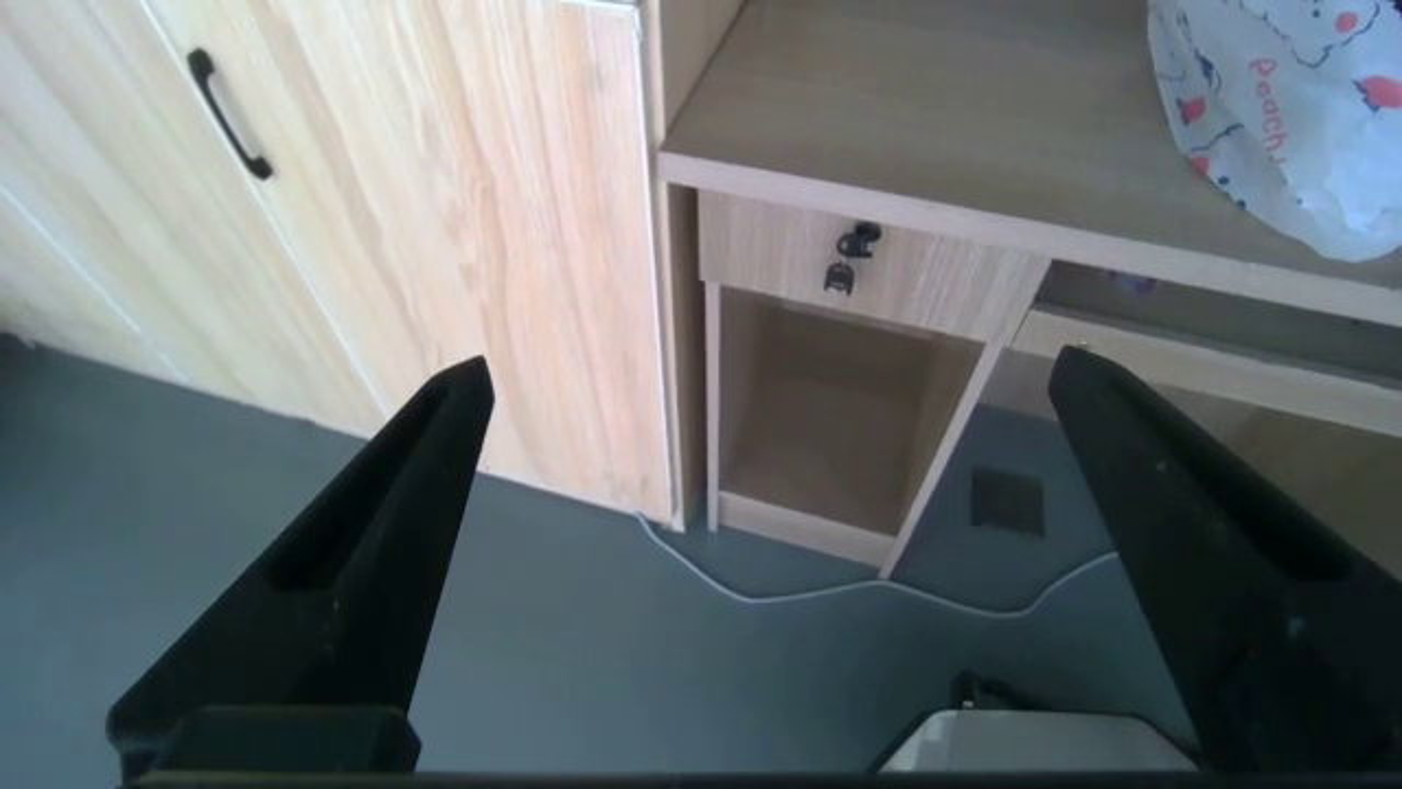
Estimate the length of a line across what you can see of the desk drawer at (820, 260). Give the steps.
Real size ≈ 29.7 cm
Opposite edges: (702, 237), (1031, 302)
Size in the image = √((1031 − 702)² + (302 − 237)²) = 335 px
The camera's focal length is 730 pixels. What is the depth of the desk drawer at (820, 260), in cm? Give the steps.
Depth = focal length × real size / size in the image = 730 × 29.7 / 335 = 64.7 cm
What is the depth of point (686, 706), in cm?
100.6
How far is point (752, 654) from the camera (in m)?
1.052
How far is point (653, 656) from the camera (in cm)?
104.9
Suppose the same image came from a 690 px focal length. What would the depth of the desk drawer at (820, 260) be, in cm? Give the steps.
Depth = focal length × real size / size in the image = 690 × 29.7 / 335 = 61.2 cm
